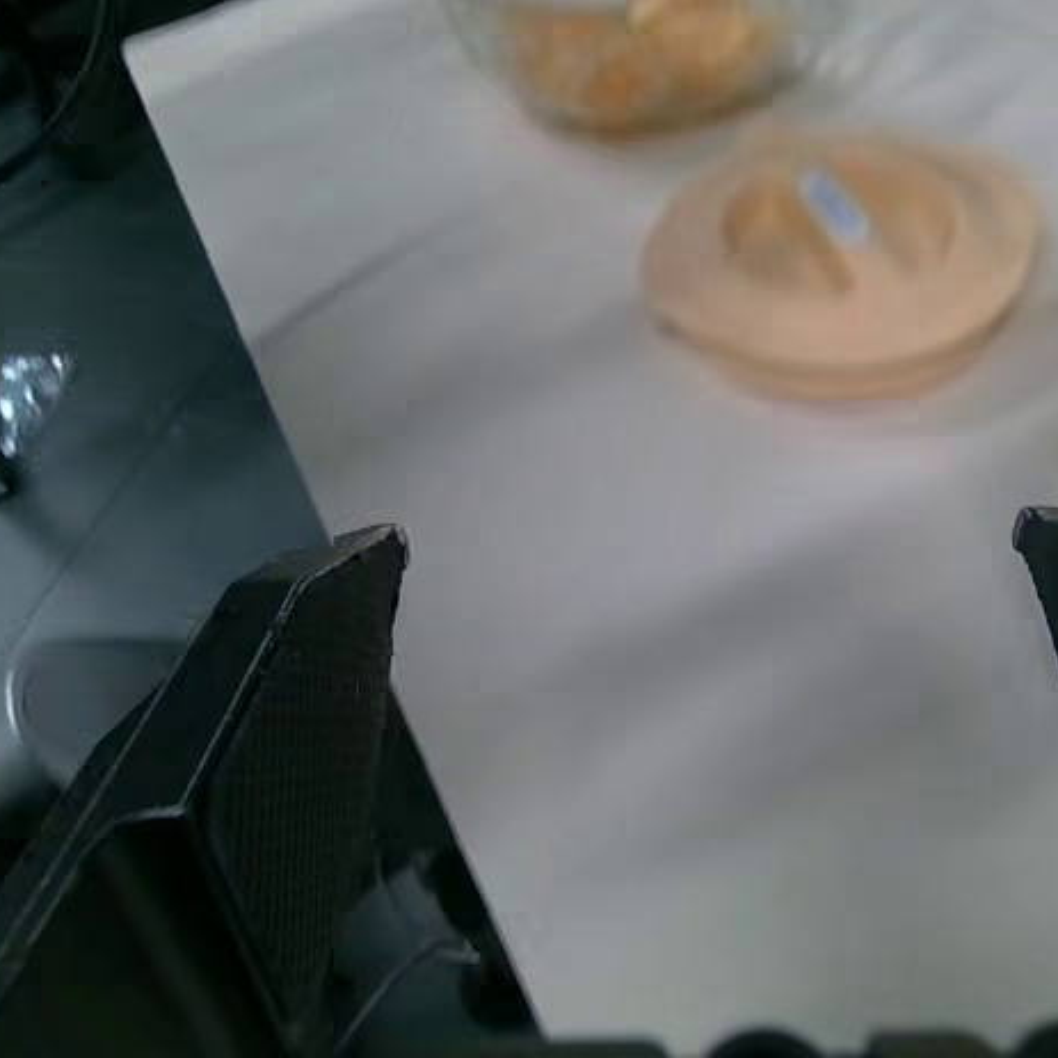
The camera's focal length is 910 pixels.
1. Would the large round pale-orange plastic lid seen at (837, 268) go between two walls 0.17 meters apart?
Yes
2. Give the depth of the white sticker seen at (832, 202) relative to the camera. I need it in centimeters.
Approximately 32.1 centimeters
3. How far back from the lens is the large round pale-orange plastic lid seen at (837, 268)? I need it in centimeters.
Approximately 30.5 centimeters
